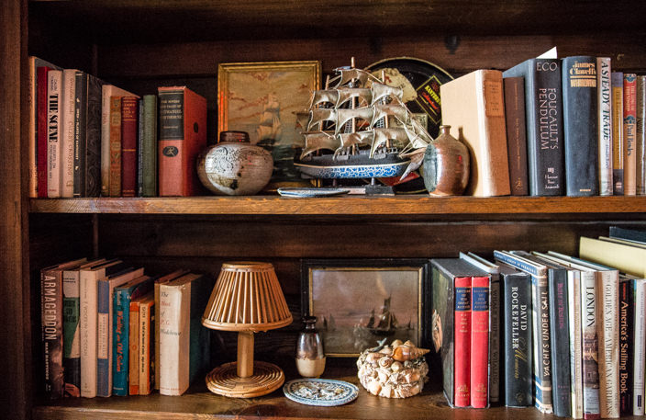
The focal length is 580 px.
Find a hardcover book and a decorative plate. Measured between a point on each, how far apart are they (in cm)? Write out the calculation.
Hardcover book: pixel (581, 125), depth ≈ 97.0 cm
Decorative plate: pixel (320, 391), depth ≈ 106.9 cm
Offset across the image ≈ 64.7 cm
Depth offset = 106.9 − 97.0 = 9.9 cm
Distance = √(offset across the image² + depth offset²) = √(64.7² + 9.9²) = 65.5 cm
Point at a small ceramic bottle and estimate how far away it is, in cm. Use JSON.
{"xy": [235, 165], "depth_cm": 108.4}
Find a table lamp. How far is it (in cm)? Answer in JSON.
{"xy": [247, 317], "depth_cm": 105.0}
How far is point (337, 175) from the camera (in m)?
1.159
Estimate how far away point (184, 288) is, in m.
1.088
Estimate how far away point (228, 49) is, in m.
1.257
